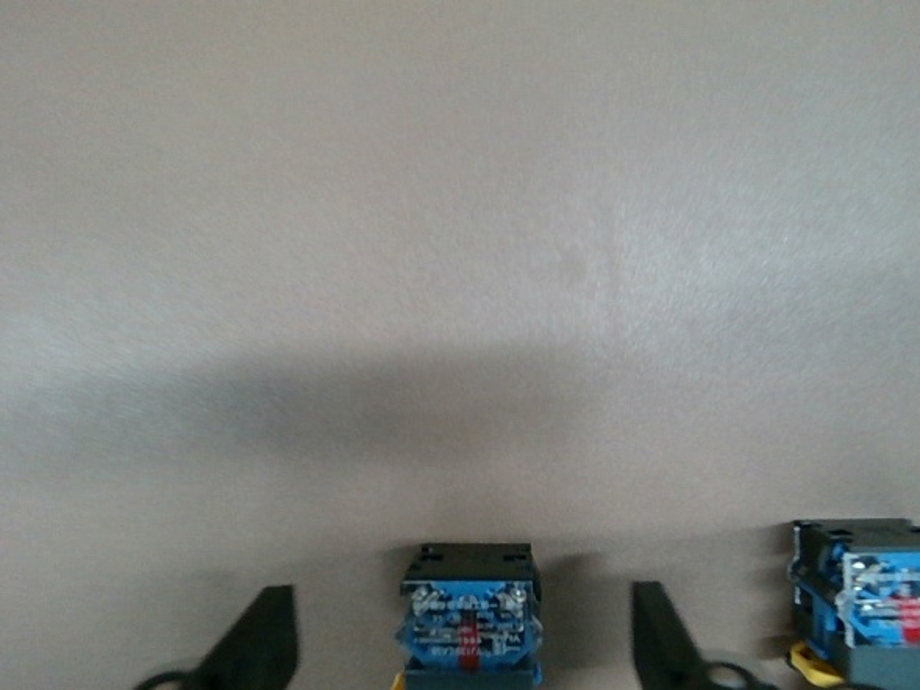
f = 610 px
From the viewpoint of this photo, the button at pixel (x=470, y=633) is 5.9 inches away.
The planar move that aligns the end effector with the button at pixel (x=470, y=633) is 0.1 inches to the right and 0.1 inches down.
